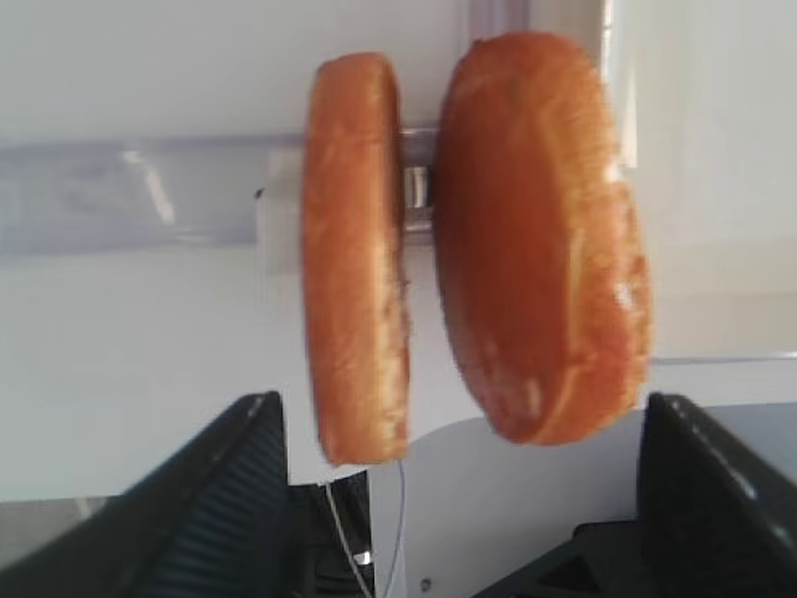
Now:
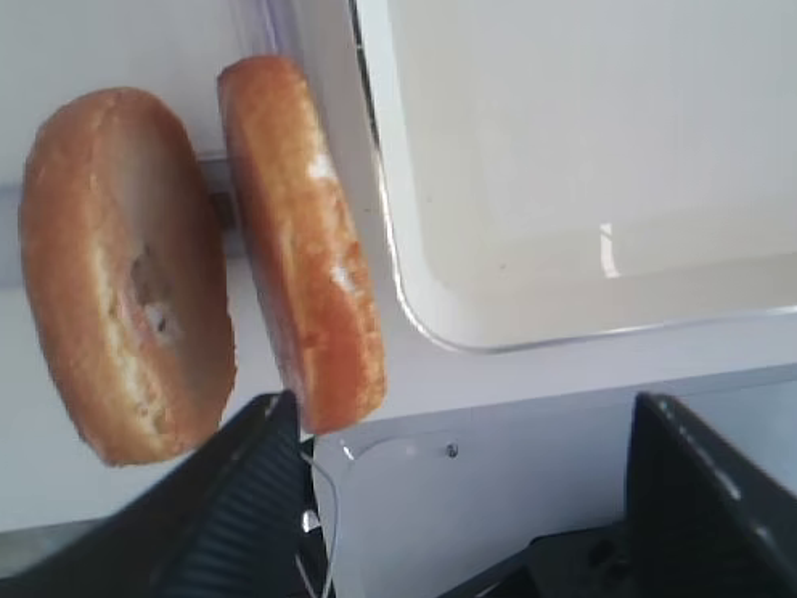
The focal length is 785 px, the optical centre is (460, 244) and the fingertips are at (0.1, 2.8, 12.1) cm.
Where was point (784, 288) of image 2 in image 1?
out of view
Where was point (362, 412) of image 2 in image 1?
[593, 433]
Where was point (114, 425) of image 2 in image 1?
[359, 428]
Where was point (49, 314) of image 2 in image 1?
[324, 309]
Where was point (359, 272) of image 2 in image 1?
[641, 290]
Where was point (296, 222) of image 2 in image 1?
[588, 230]
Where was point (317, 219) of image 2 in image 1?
[608, 228]
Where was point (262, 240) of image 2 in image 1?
[514, 240]
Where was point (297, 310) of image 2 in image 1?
[571, 326]
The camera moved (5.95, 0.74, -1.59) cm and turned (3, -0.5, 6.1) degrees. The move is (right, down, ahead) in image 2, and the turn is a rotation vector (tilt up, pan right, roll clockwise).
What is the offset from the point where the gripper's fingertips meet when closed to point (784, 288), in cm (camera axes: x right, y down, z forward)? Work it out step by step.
Same point in image 1: out of view, so can't triangulate
Depth by eye ≈ 26.5 cm
Right of the camera = (x - centre x) · depth / focal length = (784 - 460) · 26.5 / 785 = 10.9 cm
Down from the camera = (y - centre y) · depth / focal length = (288 - 244) · 26.5 / 785 = 1.5 cm
From the fingertips = (right, down, depth) - fingertips = (10.9, 1.5, 26.5) - (0.1, 2.8, 12.1) = (10.8, -1.3, 14.4) cm
Between the fingers? no
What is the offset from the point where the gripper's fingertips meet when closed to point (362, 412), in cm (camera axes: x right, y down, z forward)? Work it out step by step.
Same point in image 1: (593, 433)
Lens distortion: small
With the camera's turn undone = (593, 433) rotated by (-3, 0.5, -6.1) degrees = (624, 461)
Parallax in x = 624 - 362 = 262 px
Pixels from centre = 624 - 460 = 164 px
Depth = (focal length · move right - pixels from centre · move ahead) / parallax = (785 · 5.95 - 164 · (-1.59)) / 262 = (4670.75 - (-260.76)) / 262 = 4931.51 / 262 = 18.8 cm
Right of the camera = (x - centre x) · depth / focal length = (362 - 460) · 18.8 / 785 = -2.3 cm
Down from the camera = (y - centre y) · depth / focal length = (412 - 244) · 18.8 / 785 = 4.0 cm
From the fingertips = (right, down, depth) - fingertips = (-2.3, 4.0, 18.8) - (0.1, 2.8, 12.1) = (-2.4, 1.2, 6.7) cm
Between the fingers? no
